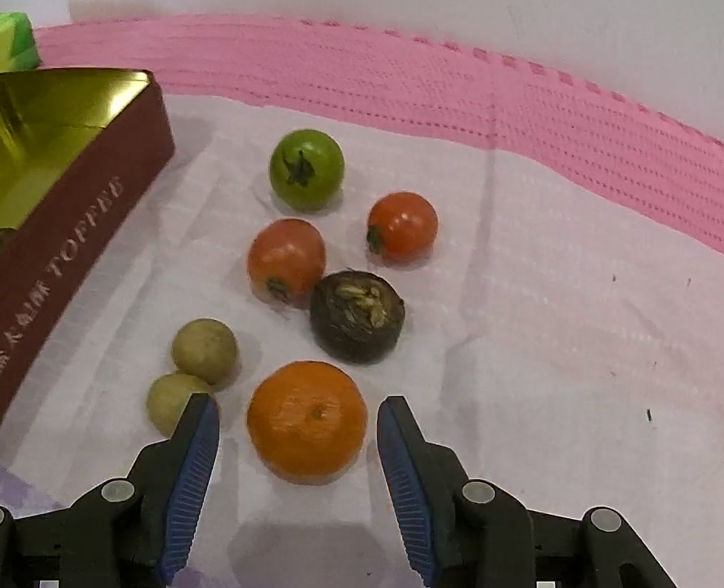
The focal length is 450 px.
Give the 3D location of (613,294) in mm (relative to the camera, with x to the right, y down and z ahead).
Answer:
(133, 1, 208)

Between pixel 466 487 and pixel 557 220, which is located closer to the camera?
pixel 466 487

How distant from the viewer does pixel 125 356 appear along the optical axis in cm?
16.4

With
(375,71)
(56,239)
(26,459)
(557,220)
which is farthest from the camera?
(375,71)

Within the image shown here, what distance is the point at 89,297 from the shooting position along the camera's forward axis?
17.8 centimetres

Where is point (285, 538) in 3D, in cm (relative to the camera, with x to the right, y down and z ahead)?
(-2.4, 8.3, 13.4)

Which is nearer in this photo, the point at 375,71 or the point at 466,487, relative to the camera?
the point at 466,487

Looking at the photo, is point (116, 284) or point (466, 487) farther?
point (116, 284)

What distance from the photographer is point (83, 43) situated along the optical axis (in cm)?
33.0

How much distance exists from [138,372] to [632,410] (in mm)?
216

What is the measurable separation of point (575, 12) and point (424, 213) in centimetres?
27.2

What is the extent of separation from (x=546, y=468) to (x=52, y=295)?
218 mm

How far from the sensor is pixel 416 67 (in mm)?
313

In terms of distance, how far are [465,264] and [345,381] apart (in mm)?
93

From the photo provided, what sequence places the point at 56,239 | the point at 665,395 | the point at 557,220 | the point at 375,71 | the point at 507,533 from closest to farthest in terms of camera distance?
the point at 507,533 → the point at 56,239 → the point at 665,395 → the point at 557,220 → the point at 375,71

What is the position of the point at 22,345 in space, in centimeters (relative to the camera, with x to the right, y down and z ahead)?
(-14.0, 2.2, 14.6)

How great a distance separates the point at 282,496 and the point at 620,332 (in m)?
0.172

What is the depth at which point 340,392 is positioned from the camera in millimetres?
140

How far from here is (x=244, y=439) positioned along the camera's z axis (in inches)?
6.01

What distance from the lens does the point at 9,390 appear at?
142 mm

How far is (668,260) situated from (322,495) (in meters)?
0.239

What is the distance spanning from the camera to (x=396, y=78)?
30.3cm

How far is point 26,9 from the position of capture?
34.4 cm
